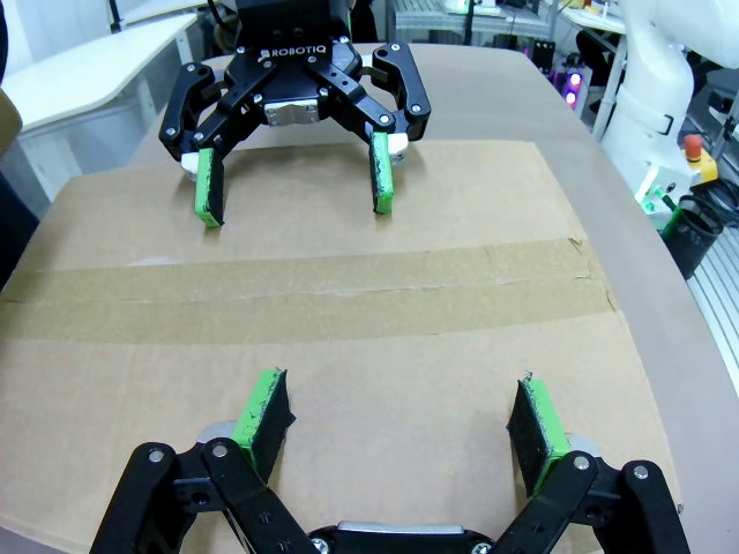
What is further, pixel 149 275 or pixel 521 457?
pixel 149 275

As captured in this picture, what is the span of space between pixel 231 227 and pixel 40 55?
184.2 cm

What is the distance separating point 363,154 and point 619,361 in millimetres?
188

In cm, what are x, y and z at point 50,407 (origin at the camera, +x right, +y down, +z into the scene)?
(-14.8, 5.8, 14.8)

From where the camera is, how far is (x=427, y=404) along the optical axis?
0.153m

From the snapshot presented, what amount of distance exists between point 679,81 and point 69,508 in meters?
0.729

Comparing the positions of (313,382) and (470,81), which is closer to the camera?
(313,382)

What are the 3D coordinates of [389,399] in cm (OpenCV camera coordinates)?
(0.7, 4.4, 15.5)

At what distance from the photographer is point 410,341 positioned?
172 mm

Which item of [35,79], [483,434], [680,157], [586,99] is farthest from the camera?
[586,99]

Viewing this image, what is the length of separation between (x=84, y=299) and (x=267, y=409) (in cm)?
14.3

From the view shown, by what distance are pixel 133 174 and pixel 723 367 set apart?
48.3 centimetres

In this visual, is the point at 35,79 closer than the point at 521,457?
No

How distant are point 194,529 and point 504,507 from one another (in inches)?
4.19

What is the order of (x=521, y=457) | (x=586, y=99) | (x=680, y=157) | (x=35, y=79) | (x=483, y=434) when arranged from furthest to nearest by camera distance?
(x=586, y=99) > (x=35, y=79) > (x=680, y=157) > (x=483, y=434) > (x=521, y=457)

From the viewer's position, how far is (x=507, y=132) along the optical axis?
1.518 ft

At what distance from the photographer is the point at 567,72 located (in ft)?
5.454

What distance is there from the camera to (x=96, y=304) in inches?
7.35

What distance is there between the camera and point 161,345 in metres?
0.172

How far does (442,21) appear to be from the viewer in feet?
4.051

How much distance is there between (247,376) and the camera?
0.536 feet

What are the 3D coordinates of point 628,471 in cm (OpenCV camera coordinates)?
(6.5, 4.7, 8.4)

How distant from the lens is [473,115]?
1.599ft
